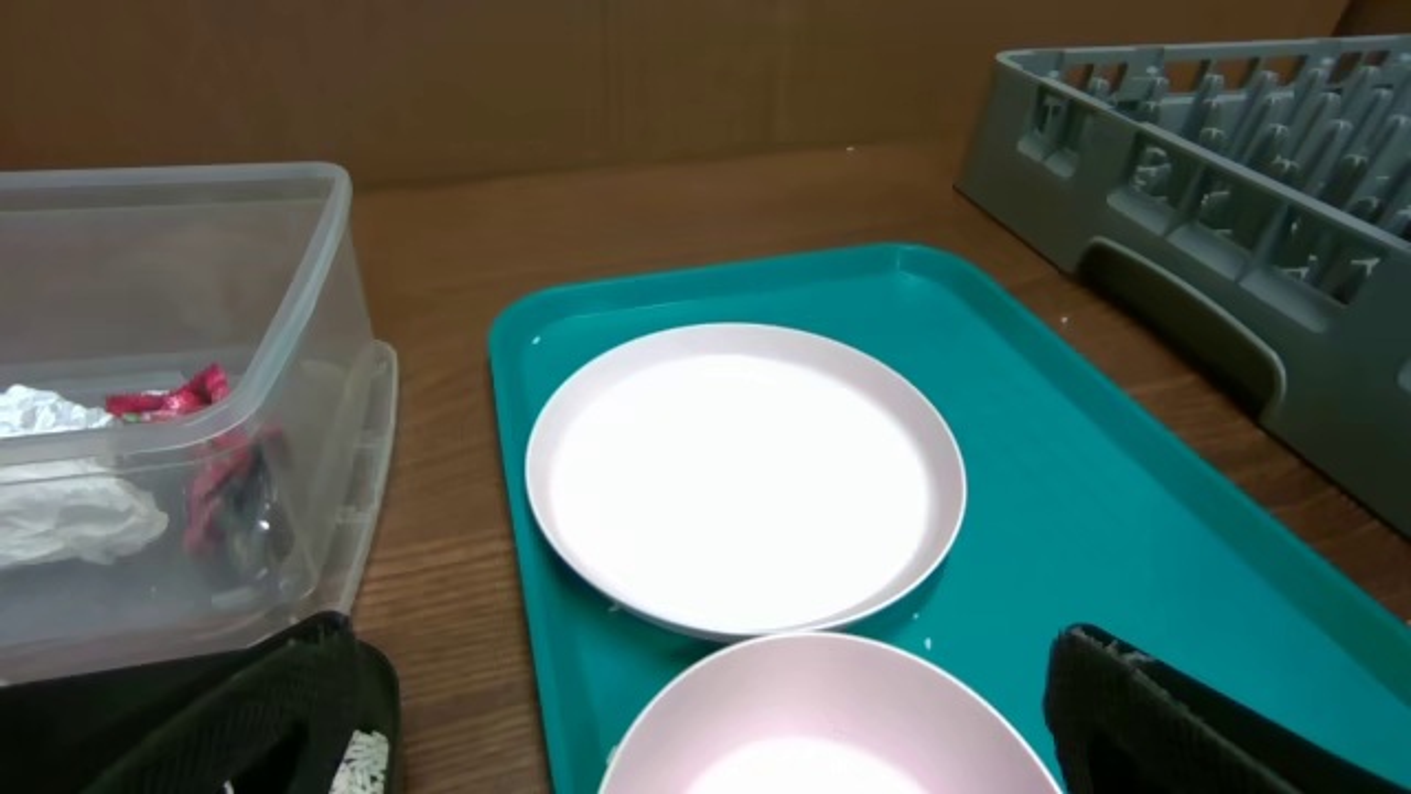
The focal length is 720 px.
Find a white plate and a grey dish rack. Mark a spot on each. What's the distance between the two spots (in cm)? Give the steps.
White plate: at (746, 473), depth ≈ 32.1 cm
Grey dish rack: at (1193, 166), depth ≈ 39.7 cm
Difference in the image plane ≈ 30.3 cm
Depth difference = 39.7 − 32.1 = 7.6 cm
Straight-line distance = √(difference in the image plane² + depth difference²) = √(30.3² + 7.6²) = 31.2 cm
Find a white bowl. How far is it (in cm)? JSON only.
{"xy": [805, 713], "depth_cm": 21.4}
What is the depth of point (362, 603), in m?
0.269
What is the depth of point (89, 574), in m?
0.220
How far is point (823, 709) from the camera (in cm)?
21.4
